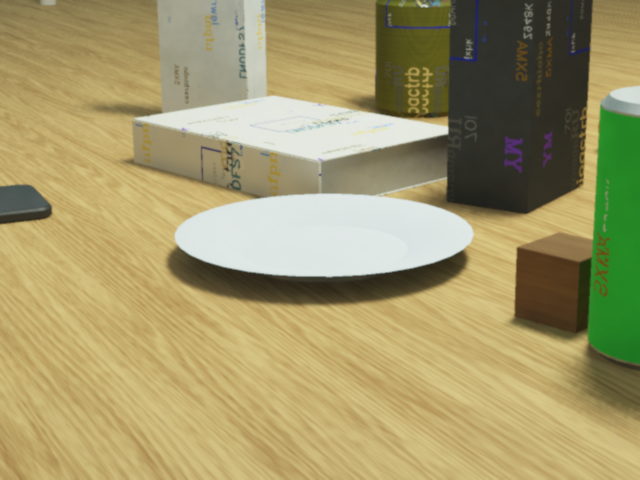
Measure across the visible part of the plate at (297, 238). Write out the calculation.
True span ≈ 17.3 cm
Edge pixels: (175, 238), (471, 238)
Span in the image = 471 - 175 = 296 px
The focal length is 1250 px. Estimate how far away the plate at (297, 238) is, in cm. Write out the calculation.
Depth = focal length × true span / span in the image = 1250 × 17.3 / 296 = 73.1 cm
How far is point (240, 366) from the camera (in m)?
0.577
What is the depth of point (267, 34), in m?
1.789
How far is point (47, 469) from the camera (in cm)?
47.9
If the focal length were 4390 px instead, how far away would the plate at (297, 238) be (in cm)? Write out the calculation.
Depth = focal length × true span / span in the image = 4390 × 17.3 / 296 = 256.6 cm
